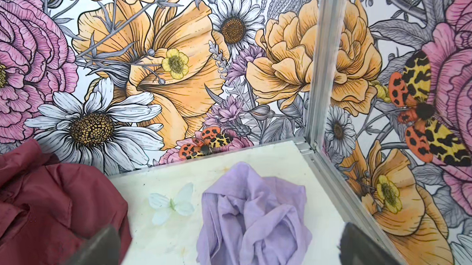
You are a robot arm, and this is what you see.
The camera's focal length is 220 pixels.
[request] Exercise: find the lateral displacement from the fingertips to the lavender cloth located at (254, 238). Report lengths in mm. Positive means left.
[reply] -40
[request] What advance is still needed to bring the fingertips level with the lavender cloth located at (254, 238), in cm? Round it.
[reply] 15
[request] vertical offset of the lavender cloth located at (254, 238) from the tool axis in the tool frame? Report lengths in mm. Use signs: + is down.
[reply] 221
